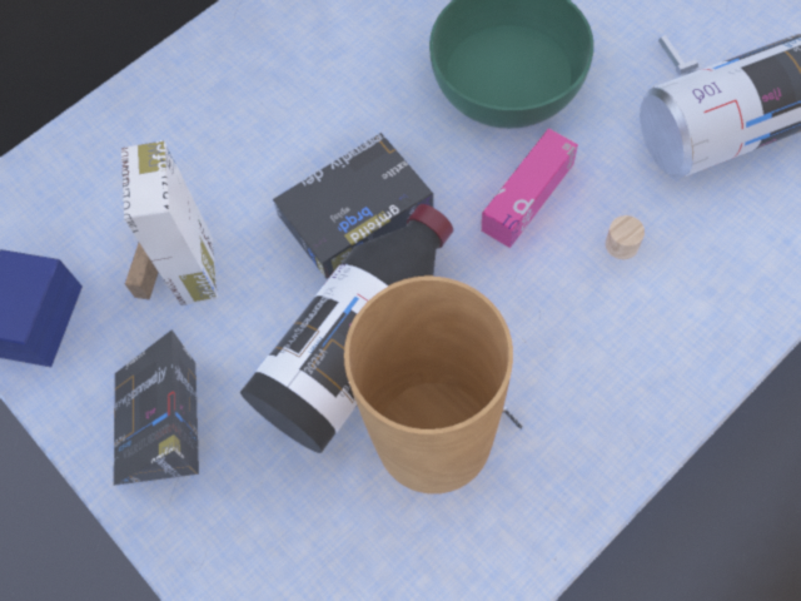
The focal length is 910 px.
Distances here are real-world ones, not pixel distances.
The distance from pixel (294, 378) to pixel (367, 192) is 161 mm.
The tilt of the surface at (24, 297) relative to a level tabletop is 0 deg.
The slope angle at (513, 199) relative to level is 0 deg.
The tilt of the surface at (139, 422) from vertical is 44 deg.
